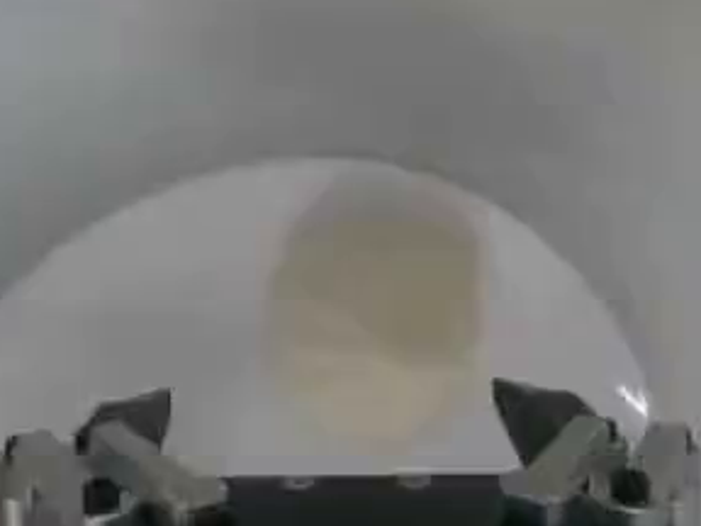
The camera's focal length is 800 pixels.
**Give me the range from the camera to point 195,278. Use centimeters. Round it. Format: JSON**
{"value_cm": 28}

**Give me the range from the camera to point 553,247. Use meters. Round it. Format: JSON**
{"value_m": 0.35}

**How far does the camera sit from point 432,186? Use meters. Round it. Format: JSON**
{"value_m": 0.30}

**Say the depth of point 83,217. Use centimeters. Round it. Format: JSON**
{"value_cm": 27}

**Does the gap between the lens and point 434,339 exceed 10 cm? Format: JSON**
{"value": true}

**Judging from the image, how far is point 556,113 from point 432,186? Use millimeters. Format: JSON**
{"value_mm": 84}

